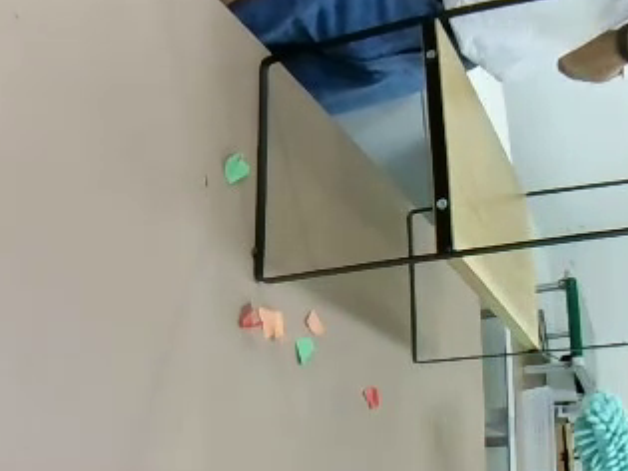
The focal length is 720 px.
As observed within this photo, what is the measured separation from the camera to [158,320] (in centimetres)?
44.4

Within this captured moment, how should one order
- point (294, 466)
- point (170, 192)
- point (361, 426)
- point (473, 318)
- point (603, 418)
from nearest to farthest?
point (170, 192) < point (294, 466) < point (361, 426) < point (603, 418) < point (473, 318)

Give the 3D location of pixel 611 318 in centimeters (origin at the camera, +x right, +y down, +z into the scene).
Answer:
(142.4, 36.3, 324.8)

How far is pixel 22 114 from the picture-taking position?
0.37m

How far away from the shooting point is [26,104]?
1.211 ft

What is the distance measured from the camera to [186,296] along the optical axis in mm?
478

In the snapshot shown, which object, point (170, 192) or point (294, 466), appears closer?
point (170, 192)

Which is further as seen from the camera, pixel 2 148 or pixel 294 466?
pixel 294 466

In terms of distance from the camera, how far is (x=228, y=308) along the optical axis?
522 mm

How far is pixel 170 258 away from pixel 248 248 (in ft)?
0.35

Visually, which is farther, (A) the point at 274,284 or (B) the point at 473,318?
(B) the point at 473,318

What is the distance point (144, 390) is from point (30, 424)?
9.6 centimetres

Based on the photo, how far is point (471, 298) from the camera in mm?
1240

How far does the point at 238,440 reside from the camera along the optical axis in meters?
0.51

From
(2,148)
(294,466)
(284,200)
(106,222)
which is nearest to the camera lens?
(2,148)

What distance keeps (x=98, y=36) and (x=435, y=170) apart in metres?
0.25

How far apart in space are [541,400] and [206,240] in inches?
75.58

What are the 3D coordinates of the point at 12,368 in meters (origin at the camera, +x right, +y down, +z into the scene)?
(-0.148, 0.063, 0.331)

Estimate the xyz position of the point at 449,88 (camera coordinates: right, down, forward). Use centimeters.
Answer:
(10.9, -11.9, 56.7)

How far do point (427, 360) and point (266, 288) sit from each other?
0.44 metres

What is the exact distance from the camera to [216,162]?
21.26 inches

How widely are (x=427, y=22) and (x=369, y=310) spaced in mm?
334

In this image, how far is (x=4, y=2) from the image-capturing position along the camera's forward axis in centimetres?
36.2
